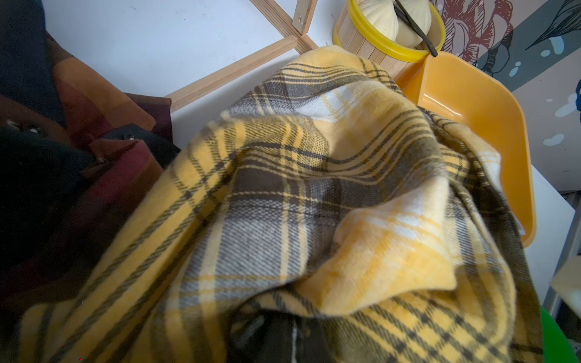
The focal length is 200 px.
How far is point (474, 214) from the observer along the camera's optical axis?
0.310 ft

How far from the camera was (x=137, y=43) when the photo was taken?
0.26 meters

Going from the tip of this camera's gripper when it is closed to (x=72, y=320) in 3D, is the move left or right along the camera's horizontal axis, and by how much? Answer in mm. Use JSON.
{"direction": "left", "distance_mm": 80}

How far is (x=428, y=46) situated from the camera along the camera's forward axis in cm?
28.6

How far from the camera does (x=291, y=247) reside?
0.07 metres

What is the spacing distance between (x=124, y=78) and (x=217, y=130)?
0.23 meters

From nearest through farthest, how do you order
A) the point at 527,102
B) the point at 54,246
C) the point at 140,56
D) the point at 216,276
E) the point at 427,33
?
the point at 216,276, the point at 54,246, the point at 140,56, the point at 427,33, the point at 527,102

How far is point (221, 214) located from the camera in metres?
0.08

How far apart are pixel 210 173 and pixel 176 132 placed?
0.17m

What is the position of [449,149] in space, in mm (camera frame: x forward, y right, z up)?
(129, 102, 17)

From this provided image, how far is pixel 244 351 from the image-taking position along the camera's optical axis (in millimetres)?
63

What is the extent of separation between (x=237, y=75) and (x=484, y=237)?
28.5 centimetres

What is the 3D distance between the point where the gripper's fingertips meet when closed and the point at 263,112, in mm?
88

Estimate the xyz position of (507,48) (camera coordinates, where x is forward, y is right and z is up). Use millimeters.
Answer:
(373, 400, 222)

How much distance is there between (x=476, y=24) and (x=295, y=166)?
1.734 ft

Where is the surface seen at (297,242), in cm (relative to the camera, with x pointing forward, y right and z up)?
(7.5, 0.3, -2.3)

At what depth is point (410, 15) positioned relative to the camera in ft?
1.03

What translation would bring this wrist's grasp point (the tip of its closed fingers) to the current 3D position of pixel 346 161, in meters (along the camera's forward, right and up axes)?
(0.021, 0.033, 0.059)

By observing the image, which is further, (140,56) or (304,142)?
(140,56)

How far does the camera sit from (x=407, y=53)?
0.28m

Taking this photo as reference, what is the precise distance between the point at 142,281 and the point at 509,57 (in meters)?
0.60

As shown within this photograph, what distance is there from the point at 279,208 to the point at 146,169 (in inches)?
4.42

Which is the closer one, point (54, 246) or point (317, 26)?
point (54, 246)

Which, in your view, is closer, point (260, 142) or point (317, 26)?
point (260, 142)

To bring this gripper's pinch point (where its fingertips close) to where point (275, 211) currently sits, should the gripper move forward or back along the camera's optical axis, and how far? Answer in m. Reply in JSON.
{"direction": "back", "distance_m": 0.017}

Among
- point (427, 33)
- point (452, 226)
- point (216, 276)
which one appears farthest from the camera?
point (427, 33)

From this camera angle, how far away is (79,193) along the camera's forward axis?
0.465ft
